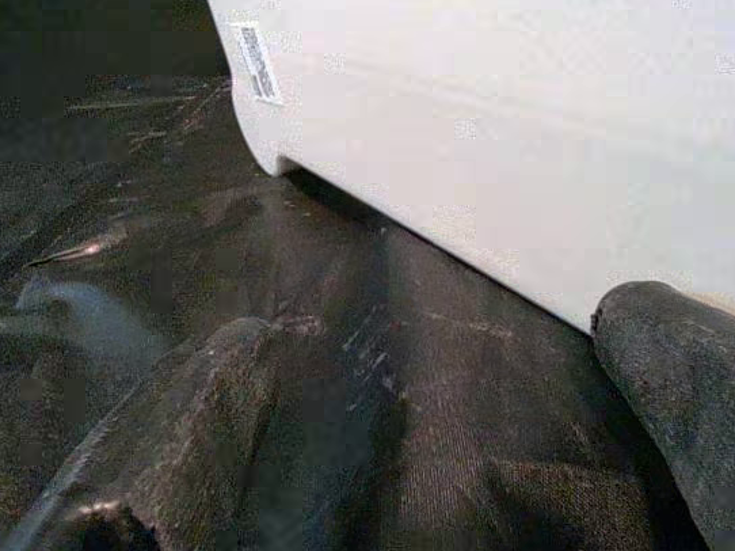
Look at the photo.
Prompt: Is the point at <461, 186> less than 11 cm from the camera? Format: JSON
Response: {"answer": false}

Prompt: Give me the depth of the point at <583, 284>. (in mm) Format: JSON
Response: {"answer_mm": 124}

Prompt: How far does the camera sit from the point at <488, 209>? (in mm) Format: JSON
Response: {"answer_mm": 144}

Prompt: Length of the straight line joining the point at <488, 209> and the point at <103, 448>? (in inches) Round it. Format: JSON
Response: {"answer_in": 4}

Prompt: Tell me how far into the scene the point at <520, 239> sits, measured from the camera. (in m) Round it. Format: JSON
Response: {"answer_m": 0.14}

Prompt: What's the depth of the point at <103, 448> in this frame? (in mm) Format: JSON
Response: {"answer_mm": 66}

